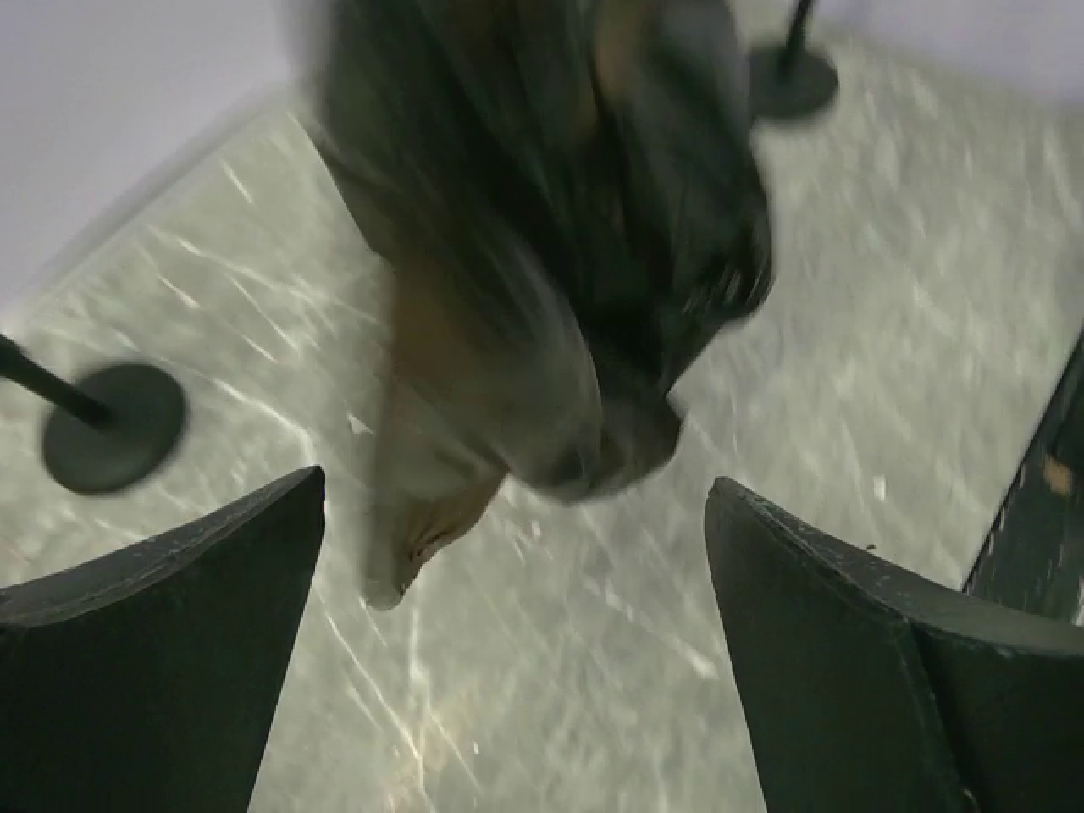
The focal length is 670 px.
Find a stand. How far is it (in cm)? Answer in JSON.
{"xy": [114, 427], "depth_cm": 49.8}
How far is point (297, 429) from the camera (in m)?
0.508
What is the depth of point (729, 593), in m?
0.130
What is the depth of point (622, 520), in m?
0.467
